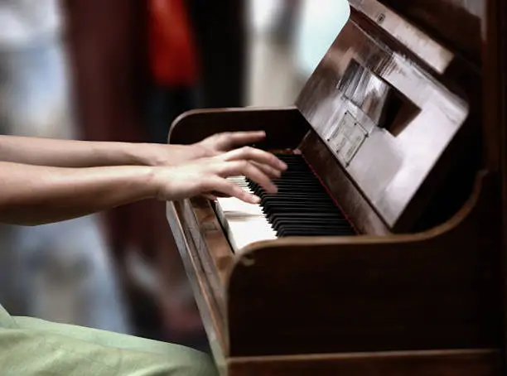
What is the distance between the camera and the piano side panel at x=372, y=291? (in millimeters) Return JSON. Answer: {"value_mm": 1626}
